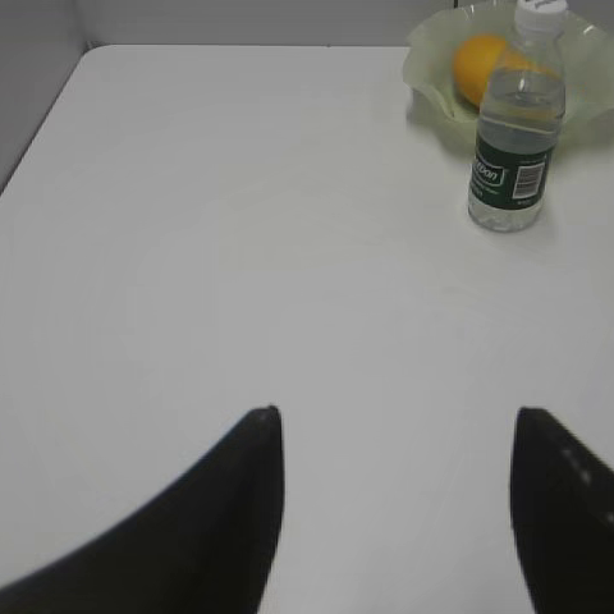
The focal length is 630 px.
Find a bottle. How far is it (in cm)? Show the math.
Position in the image: (523, 102)
Endpoints: (481, 103), (560, 122)
Span in the image = √((560 - 481)² + (122 - 103)²) = 81 px
Real span ≈ 5.6 cm
Distance from the camera = focal length × real span / span in the image = 630 × 5.6 / 81 = 43.6 cm
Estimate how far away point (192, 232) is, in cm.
49.5
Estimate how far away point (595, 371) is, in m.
0.41
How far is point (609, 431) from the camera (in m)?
0.38
